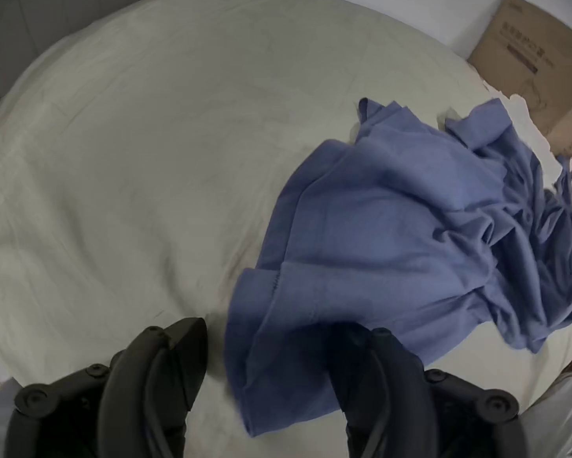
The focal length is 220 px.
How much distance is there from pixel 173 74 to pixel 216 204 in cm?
17.1

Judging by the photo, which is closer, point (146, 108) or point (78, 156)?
point (78, 156)

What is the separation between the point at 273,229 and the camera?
12.9 cm

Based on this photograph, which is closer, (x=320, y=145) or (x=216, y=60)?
(x=320, y=145)

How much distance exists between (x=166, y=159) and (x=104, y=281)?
0.297 ft

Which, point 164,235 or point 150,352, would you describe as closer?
point 150,352

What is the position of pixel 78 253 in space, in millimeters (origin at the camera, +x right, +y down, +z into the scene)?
(-130, 16, 100)

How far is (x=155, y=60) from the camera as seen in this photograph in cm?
18.8

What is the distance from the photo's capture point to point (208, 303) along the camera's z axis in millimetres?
107

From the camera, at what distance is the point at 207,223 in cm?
12.3

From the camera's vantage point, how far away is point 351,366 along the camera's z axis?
0.100 metres

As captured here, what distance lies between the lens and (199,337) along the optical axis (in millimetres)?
100

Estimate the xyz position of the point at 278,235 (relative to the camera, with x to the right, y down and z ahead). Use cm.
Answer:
(-0.4, 0.4, 13.0)

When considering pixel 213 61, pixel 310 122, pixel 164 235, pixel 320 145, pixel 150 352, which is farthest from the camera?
pixel 213 61

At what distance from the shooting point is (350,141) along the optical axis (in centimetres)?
16.8

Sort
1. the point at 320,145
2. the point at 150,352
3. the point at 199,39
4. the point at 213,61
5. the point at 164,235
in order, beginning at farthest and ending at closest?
the point at 199,39 → the point at 213,61 → the point at 320,145 → the point at 164,235 → the point at 150,352

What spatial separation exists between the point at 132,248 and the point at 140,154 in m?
0.072

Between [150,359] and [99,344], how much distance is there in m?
0.056

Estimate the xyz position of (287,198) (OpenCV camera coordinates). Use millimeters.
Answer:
(1, -19, 138)

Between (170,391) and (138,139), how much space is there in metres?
0.168

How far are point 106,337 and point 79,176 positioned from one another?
12.1 centimetres

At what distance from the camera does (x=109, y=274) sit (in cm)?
10.1

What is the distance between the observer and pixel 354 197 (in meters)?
0.167
